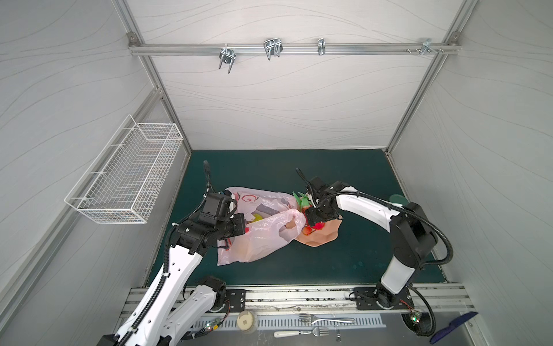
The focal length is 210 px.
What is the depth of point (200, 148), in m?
1.257
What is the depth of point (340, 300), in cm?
76.7
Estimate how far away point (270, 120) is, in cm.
112.1
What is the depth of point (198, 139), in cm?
122.4
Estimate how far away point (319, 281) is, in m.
0.796
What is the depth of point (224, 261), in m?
0.815
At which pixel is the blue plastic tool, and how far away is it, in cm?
(433, 339), 68.6 cm
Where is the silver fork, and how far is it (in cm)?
(313, 319), 69.9 cm
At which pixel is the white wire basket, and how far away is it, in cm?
(137, 161), 75.9 cm
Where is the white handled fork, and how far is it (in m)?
(318, 331), 0.699 m
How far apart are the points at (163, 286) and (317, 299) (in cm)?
55.7
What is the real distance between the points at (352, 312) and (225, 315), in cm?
43.9
